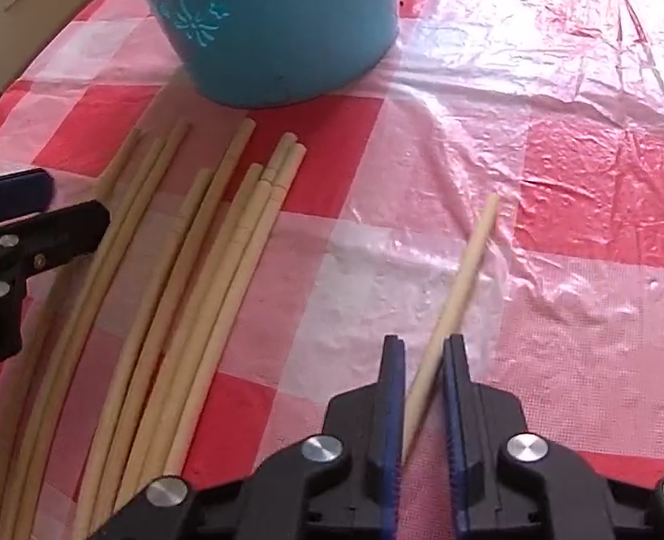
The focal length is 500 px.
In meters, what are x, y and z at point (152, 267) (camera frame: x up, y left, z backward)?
(0.000, 0.063, -0.167)

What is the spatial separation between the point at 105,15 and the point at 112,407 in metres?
0.26

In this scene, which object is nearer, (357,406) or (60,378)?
(357,406)

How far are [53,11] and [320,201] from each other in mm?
1351

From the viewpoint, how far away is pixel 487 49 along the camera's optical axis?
0.607 feet

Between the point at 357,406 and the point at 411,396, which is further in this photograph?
the point at 411,396

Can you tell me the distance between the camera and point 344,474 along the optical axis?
8.0 cm

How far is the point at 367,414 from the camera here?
0.10 metres

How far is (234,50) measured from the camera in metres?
0.17

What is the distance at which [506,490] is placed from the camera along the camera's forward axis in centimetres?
7.5

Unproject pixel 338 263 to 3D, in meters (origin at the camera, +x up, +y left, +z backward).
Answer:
(0.002, -0.002, -0.152)

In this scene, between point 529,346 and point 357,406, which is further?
point 529,346

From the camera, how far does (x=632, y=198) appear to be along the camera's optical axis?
13.8cm

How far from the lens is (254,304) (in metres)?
0.15

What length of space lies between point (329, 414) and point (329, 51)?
133 mm

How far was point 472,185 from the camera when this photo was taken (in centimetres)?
15.5

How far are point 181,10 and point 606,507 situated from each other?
184 millimetres

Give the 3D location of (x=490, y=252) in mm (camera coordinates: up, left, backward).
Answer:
(5, -47, -142)

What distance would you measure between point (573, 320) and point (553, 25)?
139mm

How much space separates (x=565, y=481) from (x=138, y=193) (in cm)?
17.5

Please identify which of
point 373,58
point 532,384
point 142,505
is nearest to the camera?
point 142,505

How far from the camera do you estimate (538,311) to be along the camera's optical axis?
130 millimetres

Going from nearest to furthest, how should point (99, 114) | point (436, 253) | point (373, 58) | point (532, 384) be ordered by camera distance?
point (532, 384) < point (436, 253) < point (373, 58) < point (99, 114)
